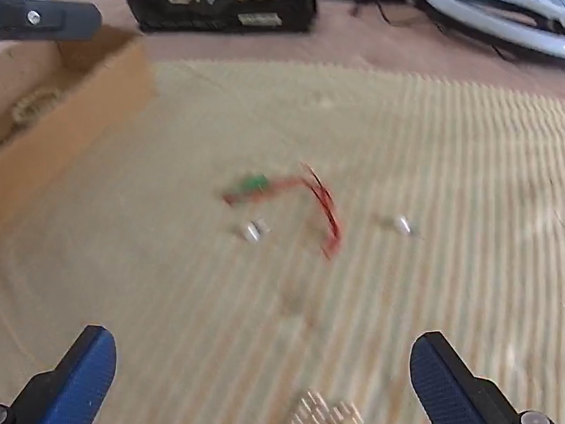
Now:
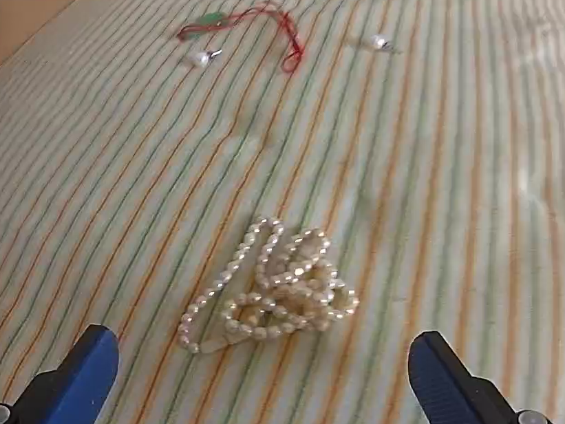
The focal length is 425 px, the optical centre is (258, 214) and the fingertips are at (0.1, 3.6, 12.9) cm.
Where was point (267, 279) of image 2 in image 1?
out of view
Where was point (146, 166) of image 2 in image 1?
[212, 335]
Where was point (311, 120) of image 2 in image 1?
[347, 305]
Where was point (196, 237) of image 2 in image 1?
[258, 405]
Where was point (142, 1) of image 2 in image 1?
[186, 147]
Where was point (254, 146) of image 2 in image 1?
[302, 328]
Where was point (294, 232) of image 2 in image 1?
[333, 405]
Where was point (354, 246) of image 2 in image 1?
[378, 417]
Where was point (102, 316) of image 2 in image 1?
out of view
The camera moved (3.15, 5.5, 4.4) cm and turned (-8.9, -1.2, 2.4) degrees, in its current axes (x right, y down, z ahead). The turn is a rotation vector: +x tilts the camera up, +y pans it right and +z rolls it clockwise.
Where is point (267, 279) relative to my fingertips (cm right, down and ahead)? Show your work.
Match in image 1: out of view, so can't triangulate
Depth ≈ 14.8 cm
Right of the camera = (x − centre x) × depth / focal length = (267 − 258) × 14.8 / 425 = 0.3 cm
Down from the camera = (y − centre y) × depth / focal length = (279 − 214) × 14.8 / 425 = 2.3 cm
From the fingertips = (right, down, depth) − fingertips = (0.3, 2.3, 14.8) − (0.1, 3.6, 12.9) = (0.2, -1.3, 1.9) cm
Is that point where the fingertips would close? no
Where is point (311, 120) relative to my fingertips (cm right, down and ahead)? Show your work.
Match in image 1: (347, 305)
Lens distortion: small
Corrected for the turn = (347, 305) rotated by (8.9, 1.2, -2.4) degrees = (357, 234)
Shift in y = 234 − 120 = 114 px
Pixels from centre = 234 − 214 = 20 px
Depth = (focal length × move down − pixels from centre × move ahead) / shift = (425 × 5.5 − 20 × 4.4) / 114 = (2337.5 − 88) / 114 = 2249.5 / 114 = 19.7 cm
Right of the camera = (x − centre x) × depth / focal length = (311 − 258) × 19.7 / 425 = 2.5 cm
Down from the camera = (y − centre y) × depth / focal length = (120 − 214) × 19.7 / 425 = -4.4 cm
From the fingertips = (right, down, depth) − fingertips = (2.5, -4.4, 19.7) − (0.1, 3.6, 12.9) = (2.4, -8.0, 6.8) cm
Is that point where the fingertips would close? no
